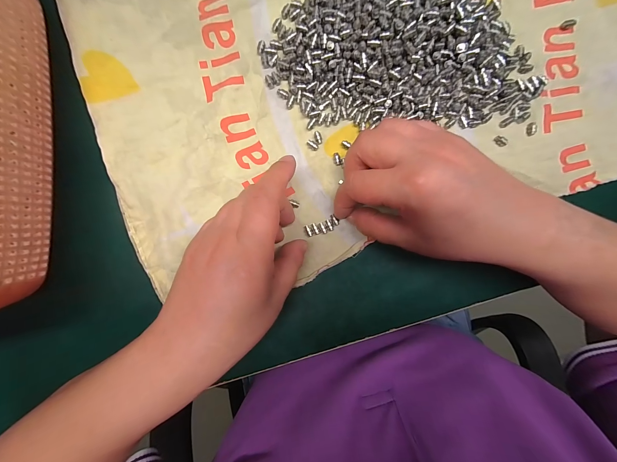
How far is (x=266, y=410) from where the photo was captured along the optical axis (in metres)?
0.21

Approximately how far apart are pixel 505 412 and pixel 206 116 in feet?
1.04

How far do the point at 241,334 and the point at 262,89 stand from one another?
0.620 ft

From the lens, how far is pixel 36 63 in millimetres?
187

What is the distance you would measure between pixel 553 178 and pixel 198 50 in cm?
31.8

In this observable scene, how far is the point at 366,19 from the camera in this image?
194mm

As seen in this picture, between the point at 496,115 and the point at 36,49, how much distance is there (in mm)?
357

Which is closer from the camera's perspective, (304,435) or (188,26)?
(304,435)

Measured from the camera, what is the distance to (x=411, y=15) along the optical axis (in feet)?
0.64

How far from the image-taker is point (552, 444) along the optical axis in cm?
16.9

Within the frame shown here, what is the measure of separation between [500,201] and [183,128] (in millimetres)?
232

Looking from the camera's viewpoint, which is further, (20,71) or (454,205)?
(20,71)

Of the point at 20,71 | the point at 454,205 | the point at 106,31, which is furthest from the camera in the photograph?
the point at 106,31

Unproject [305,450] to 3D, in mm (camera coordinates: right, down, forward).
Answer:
(-2, 147, 174)

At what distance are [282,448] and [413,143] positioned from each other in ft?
0.72

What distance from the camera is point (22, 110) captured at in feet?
0.58

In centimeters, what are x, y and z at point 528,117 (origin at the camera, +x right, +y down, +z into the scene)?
(18.3, -9.4, 21.7)

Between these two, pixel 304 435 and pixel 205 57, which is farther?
pixel 205 57

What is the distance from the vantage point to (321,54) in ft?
0.67

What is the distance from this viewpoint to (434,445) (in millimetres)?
179

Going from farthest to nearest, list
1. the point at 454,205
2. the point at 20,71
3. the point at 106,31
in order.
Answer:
the point at 106,31 → the point at 20,71 → the point at 454,205

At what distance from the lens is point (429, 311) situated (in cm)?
22.5

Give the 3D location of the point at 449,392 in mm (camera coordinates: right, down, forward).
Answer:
(109, 125, 201)
